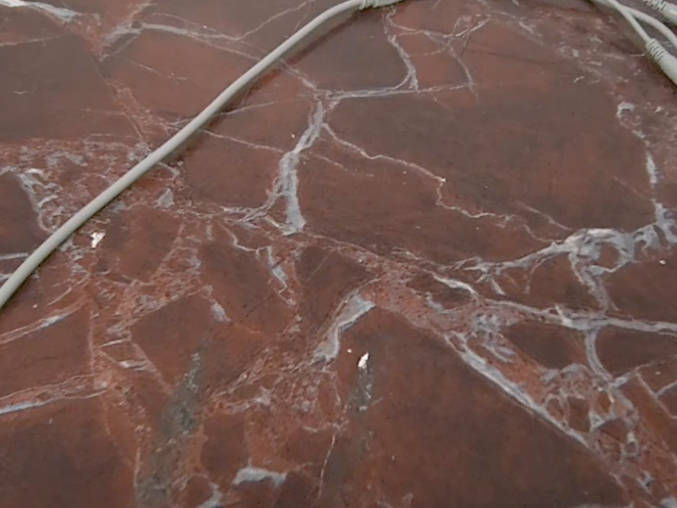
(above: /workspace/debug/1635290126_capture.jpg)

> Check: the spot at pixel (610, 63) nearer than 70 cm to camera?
Yes
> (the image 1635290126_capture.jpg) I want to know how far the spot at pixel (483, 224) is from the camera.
24.9 cm
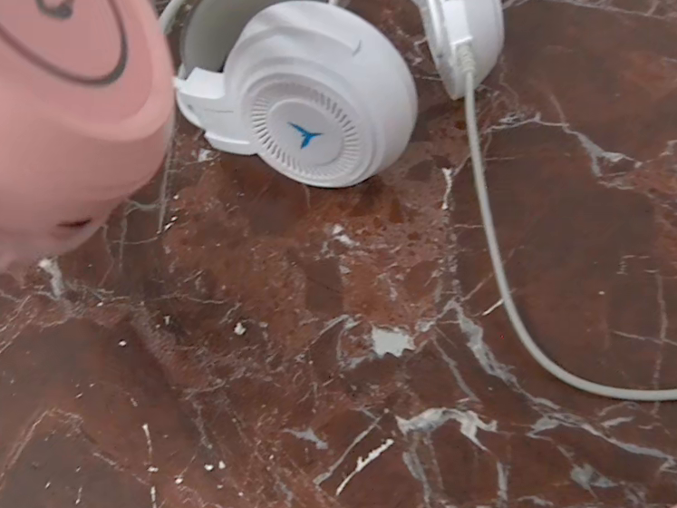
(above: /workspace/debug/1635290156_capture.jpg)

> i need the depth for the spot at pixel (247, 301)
32.3 cm
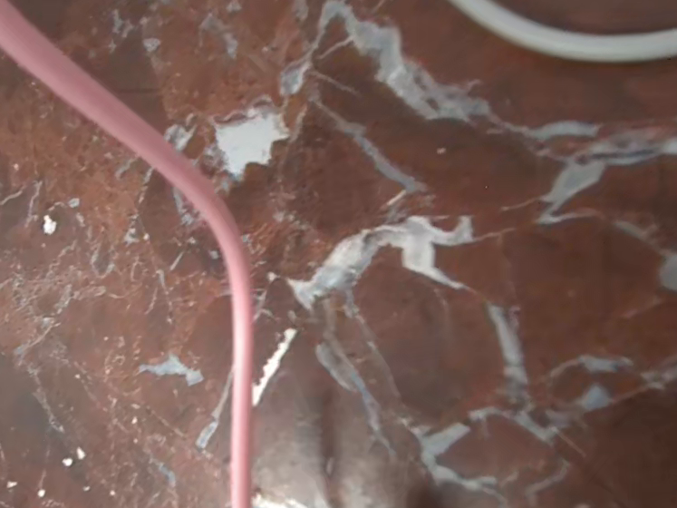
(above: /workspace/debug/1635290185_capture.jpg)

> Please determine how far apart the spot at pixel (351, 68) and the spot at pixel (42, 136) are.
11.2 cm
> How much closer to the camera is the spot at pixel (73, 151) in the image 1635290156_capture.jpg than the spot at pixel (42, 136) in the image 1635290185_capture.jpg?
6.4 cm
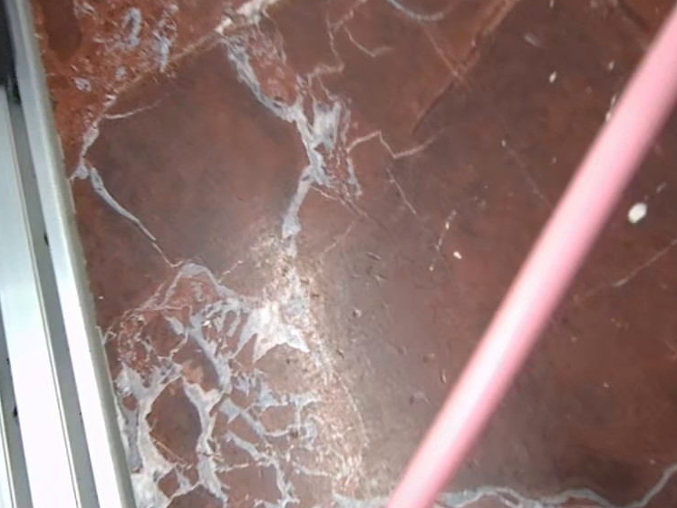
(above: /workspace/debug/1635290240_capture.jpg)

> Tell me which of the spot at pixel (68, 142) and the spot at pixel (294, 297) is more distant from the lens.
The spot at pixel (68, 142)
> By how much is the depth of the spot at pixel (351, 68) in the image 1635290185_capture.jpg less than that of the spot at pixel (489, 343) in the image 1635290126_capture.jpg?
8.0 cm
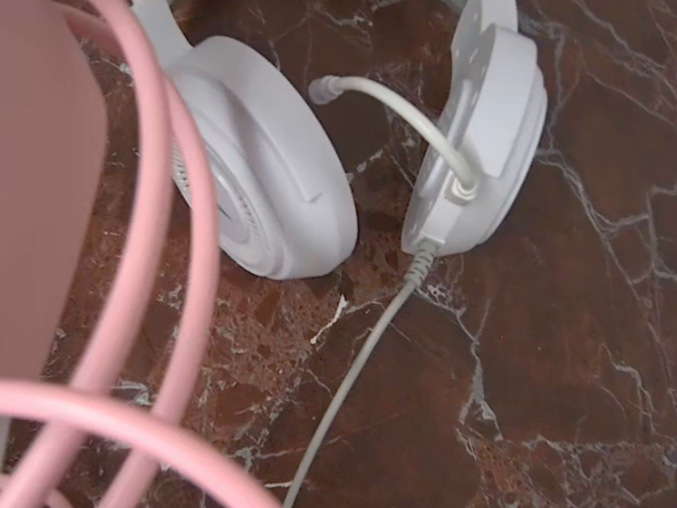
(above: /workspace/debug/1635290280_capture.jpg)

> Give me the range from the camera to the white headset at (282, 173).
20.8 cm
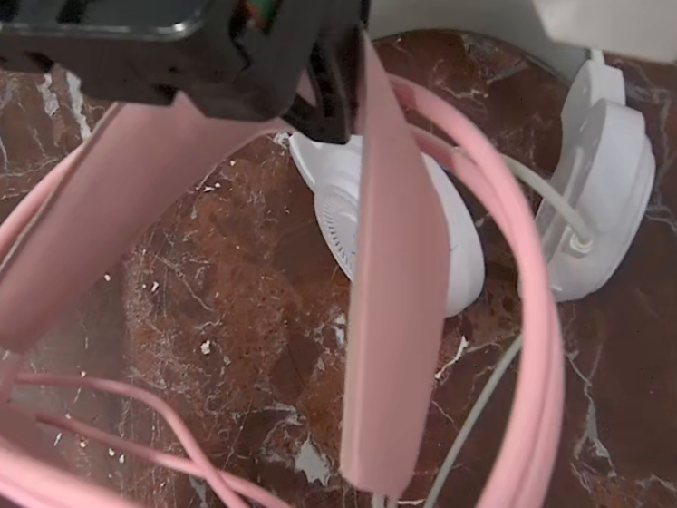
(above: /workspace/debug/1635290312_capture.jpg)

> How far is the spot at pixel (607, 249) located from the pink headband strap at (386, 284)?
17.6 cm
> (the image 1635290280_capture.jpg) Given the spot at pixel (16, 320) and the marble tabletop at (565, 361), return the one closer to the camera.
The spot at pixel (16, 320)
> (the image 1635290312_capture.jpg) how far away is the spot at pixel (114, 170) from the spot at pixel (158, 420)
16.2 cm
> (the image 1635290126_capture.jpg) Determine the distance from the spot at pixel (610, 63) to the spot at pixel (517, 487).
24.1 cm
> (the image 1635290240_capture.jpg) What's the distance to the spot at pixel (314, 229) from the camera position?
20.1 cm
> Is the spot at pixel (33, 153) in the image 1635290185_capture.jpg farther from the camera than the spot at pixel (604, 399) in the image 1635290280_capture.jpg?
No
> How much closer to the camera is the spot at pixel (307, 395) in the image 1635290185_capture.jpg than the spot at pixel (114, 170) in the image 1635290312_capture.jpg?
5.2 cm
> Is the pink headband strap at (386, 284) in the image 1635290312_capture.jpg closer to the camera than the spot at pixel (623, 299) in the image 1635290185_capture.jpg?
No
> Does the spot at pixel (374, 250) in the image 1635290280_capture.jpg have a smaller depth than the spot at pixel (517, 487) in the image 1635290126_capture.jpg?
No
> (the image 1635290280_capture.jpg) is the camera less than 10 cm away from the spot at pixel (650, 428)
No
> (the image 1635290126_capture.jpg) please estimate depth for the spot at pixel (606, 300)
23.4 cm
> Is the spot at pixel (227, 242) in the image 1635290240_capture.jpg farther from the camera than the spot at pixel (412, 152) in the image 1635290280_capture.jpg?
No
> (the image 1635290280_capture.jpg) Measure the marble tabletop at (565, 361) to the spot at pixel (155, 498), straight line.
20.8 cm
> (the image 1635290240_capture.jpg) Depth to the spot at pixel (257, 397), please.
19.9 cm
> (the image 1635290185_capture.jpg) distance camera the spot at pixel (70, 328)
17.7 cm
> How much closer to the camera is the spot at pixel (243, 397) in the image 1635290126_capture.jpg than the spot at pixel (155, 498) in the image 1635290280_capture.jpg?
7.1 cm
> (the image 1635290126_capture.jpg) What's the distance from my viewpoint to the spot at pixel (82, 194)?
22.8 cm
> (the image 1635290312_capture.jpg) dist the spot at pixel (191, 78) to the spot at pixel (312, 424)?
23.7 cm
